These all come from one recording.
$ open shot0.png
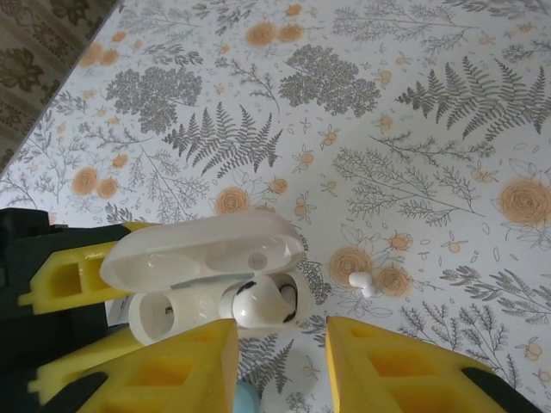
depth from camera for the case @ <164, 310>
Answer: About 4.5 in.
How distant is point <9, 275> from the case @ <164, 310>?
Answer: About 2.0 in.
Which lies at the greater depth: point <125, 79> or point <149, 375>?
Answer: Point <125, 79>.
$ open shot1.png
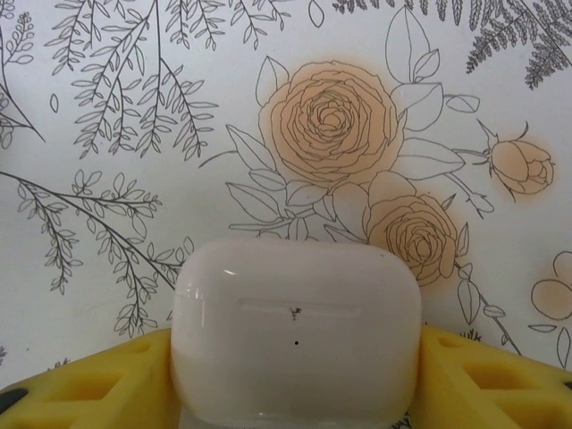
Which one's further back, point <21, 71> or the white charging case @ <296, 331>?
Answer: Point <21, 71>.
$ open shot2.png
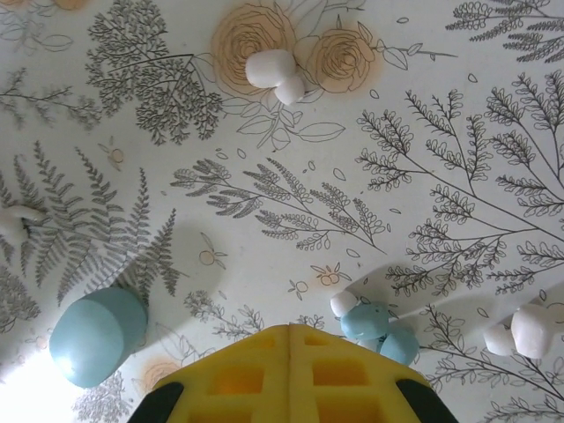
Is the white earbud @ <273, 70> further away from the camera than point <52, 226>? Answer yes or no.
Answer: No.
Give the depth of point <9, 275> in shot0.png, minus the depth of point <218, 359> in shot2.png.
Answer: 1.5 in.
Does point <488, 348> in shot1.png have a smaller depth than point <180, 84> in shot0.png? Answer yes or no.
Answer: Yes.
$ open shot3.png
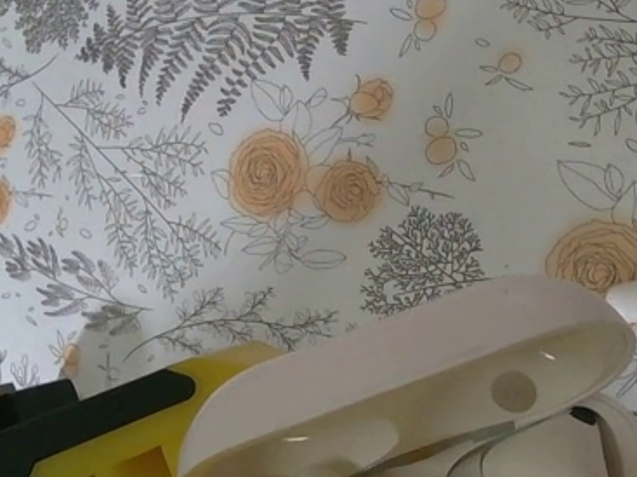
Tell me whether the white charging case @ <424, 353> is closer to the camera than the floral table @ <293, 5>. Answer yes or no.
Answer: Yes.
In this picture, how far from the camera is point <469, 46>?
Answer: About 10.8 in.
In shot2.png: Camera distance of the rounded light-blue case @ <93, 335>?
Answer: About 7.0 in.
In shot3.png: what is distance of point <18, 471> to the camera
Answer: About 3.8 in.
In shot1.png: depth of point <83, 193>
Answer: About 4.0 in.
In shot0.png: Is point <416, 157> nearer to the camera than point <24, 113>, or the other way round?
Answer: Point <416, 157>.
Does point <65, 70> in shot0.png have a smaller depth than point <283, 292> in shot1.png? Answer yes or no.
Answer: No.
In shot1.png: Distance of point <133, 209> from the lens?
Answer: About 4.0 in.
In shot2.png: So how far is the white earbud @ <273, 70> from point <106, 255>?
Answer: About 5.6 in.
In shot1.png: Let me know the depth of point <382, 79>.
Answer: About 4.2 in.
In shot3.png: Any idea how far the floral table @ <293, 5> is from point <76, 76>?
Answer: About 5.1 in.
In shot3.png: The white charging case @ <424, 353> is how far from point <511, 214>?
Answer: About 7.5 in.
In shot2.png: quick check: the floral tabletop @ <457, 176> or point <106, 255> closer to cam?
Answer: The floral tabletop @ <457, 176>.
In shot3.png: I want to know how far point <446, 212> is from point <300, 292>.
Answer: About 2.8 in.
